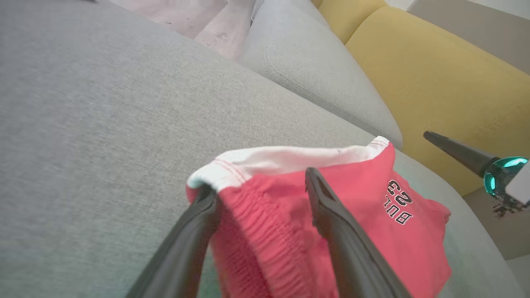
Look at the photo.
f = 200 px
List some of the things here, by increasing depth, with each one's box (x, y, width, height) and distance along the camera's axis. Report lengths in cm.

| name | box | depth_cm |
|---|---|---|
| gray sofa | [0, 0, 523, 297] | 14.6 |
| yellow cushion | [346, 7, 184, 188] | 71.7 |

